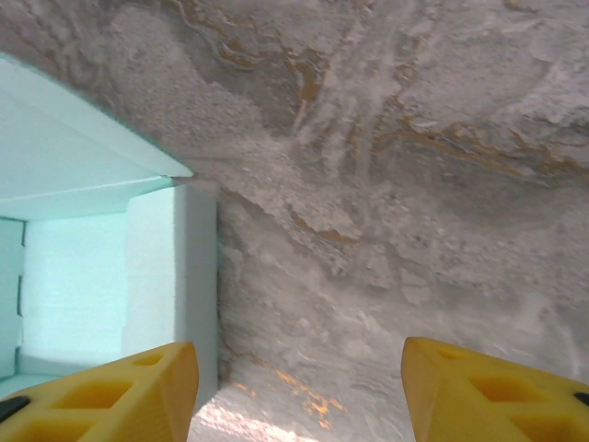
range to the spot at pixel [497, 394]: 3in
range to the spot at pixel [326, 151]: 7in
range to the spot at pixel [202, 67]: 9in
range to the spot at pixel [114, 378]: 3in
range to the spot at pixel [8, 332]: 9in
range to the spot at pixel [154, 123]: 9in
